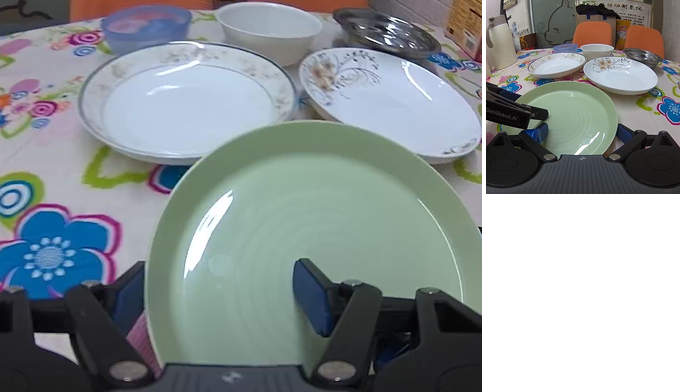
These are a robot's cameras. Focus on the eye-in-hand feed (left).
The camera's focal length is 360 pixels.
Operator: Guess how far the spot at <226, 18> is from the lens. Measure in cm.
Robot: roughly 35.9 cm
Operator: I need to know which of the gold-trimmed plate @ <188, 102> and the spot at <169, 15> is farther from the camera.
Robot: the spot at <169, 15>
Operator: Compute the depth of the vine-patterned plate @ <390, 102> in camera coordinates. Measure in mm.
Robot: roughly 338 mm
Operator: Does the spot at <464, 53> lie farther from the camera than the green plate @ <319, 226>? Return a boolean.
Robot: true
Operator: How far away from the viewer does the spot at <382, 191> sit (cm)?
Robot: roughly 18.2 cm
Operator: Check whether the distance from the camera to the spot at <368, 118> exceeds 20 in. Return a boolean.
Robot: false
